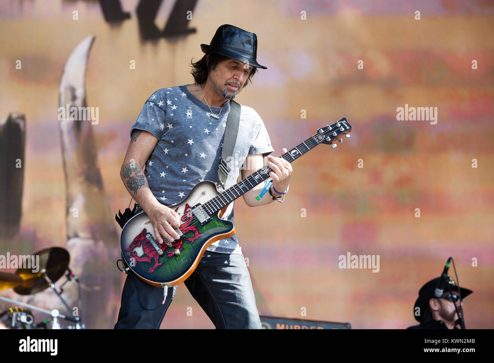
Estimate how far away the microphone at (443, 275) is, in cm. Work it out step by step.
Edges: (451, 258), (435, 297)
Actual size across the line of sight ≈ 38.1 cm
Apparent size = √((451 - 435)² + (297 - 258)²) = 42 px
Focal length ≈ 870 px
Distance from the camera = focal length · actual size / apparent size = 870 · 38.1 / 42 = 789.2 cm
